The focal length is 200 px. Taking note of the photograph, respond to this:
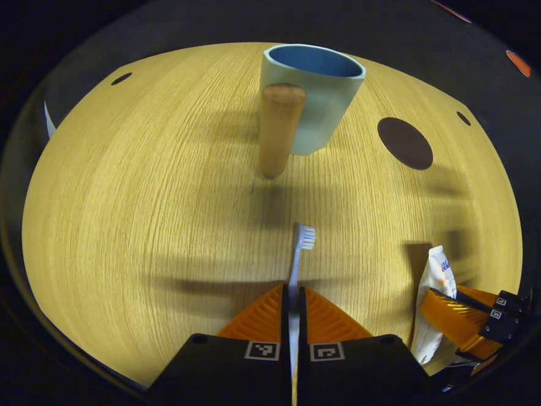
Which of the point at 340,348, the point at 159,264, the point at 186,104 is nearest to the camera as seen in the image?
the point at 340,348

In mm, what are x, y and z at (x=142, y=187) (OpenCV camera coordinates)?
(-157, -22, 201)

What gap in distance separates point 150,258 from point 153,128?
0.199 m

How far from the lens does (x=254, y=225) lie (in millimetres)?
189

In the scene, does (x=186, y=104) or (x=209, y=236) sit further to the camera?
(x=186, y=104)

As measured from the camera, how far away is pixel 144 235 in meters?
0.183

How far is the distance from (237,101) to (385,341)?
12.52 inches

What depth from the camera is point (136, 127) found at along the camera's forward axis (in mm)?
231

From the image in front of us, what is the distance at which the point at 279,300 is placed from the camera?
0.103 m

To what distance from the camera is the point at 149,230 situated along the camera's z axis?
18.6cm

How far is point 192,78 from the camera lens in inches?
10.58

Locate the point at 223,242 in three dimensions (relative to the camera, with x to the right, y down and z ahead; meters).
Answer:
(-0.046, 0.043, 0.182)

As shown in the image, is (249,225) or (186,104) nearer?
(249,225)

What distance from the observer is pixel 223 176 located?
0.679ft

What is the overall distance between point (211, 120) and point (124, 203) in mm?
165

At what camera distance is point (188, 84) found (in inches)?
10.35

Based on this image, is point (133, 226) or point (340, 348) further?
point (133, 226)

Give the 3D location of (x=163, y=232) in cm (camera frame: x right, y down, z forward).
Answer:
(-11.6, 3.4, 18.5)

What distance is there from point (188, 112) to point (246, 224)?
0.203 m

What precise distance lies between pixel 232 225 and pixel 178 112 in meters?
0.209

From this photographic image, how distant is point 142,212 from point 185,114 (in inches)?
6.42

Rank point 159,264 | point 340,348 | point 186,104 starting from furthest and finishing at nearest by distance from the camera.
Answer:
point 186,104, point 159,264, point 340,348

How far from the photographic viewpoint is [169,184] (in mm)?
204
